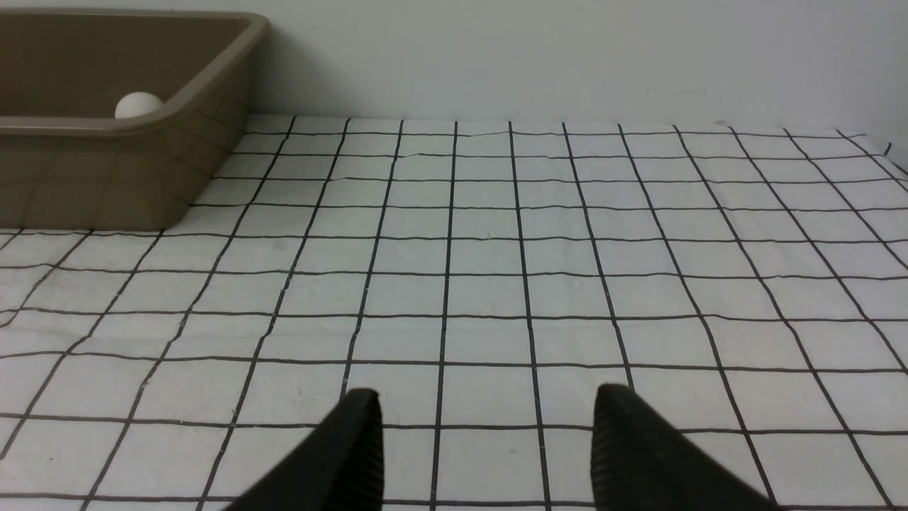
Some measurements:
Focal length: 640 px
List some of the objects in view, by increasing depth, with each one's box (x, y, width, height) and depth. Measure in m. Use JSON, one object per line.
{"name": "brown bin", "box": [0, 9, 268, 221], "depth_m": 0.389}
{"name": "white ball", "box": [115, 92, 48, 27], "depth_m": 0.518}

